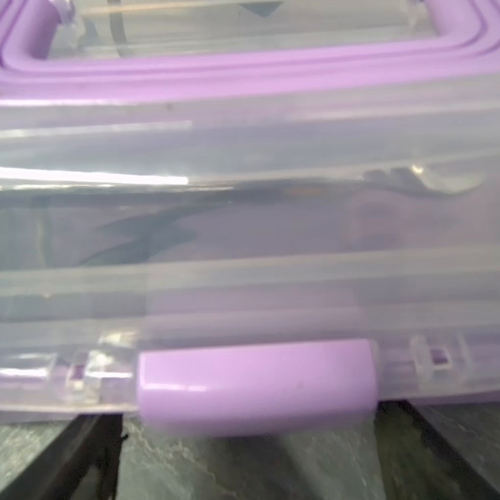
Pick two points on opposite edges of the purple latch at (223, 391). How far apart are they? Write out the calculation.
Physical size ≈ 5.0 cm
Endpoints: (138, 396), (377, 382)
Size in the image = sqrt((377 - 138)^2 + (396 - 382)^2) = 239 px
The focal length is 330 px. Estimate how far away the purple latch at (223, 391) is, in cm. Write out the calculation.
Depth = focal length * physical size / size in the image = 330 * 5.0 / 239 = 6.9 cm
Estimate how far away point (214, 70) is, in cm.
7.4
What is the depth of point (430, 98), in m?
0.08
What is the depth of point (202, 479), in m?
0.13
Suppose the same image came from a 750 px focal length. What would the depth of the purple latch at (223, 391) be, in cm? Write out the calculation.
Depth = focal length * physical size / size in the image = 750 * 5.0 / 239 = 15.7 cm
